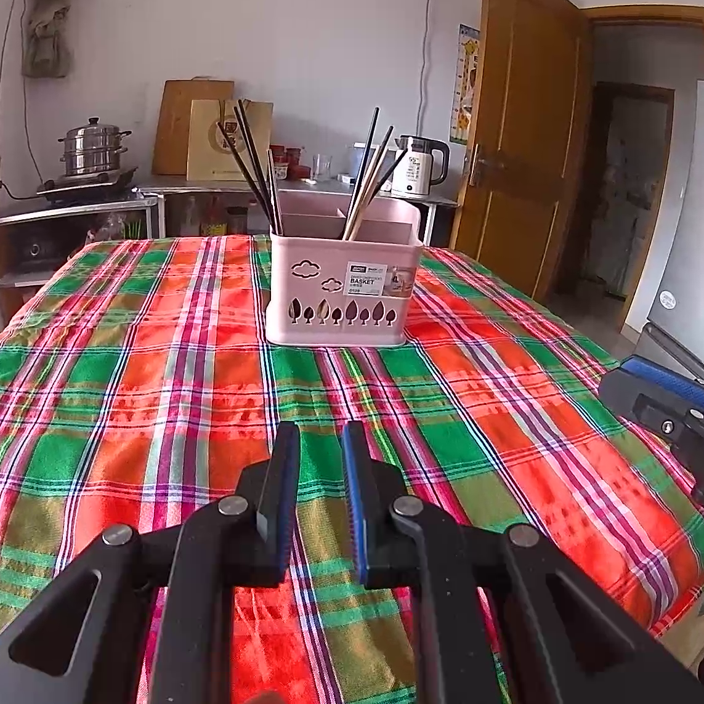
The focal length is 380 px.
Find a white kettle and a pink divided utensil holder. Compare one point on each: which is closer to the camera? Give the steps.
White kettle: at (412, 177), depth ~ 130.4 cm
Pink divided utensil holder: at (334, 291), depth ~ 36.4 cm
Compare the depths: 36.4 < 130.4
Closer: pink divided utensil holder
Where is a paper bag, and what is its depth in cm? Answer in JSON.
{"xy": [210, 157], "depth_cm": 127.3}
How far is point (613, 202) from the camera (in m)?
2.729
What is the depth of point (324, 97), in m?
1.480
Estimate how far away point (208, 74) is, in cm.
131.7
